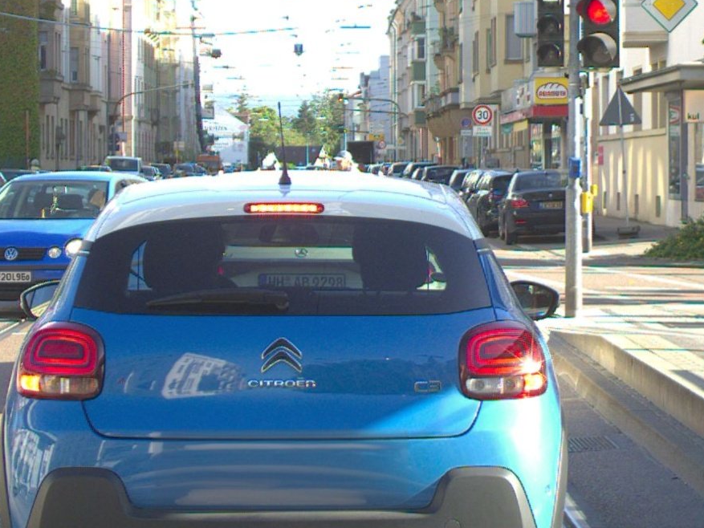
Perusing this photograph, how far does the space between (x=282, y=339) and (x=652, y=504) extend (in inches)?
194

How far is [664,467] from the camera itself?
13.8m

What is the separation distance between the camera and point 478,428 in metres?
7.79

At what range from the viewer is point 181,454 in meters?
7.73

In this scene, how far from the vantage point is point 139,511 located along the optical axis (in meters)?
7.67

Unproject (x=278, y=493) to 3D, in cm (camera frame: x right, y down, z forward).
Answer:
(-20, 64, 770)

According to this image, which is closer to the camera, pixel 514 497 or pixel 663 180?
pixel 514 497

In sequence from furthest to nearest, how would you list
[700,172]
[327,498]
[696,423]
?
[700,172] → [696,423] → [327,498]

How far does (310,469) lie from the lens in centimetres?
775

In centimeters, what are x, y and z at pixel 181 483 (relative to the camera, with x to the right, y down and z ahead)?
(-48, 61, 774)

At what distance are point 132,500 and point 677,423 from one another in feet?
24.8

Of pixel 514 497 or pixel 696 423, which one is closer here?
pixel 514 497

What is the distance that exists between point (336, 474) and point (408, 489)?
0.70 ft

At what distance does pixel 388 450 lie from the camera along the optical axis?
7781 mm

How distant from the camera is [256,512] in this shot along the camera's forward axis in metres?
7.68

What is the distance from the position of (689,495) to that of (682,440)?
4.37 feet

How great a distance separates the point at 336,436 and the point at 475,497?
43 cm

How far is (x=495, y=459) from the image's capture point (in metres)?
7.78

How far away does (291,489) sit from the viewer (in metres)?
7.73

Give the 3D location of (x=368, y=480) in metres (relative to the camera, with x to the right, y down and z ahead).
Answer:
(0.05, 0.60, 7.76)

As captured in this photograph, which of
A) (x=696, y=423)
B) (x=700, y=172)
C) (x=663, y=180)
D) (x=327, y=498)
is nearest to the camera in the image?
(x=327, y=498)

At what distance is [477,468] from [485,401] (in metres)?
0.19

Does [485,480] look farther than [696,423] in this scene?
No
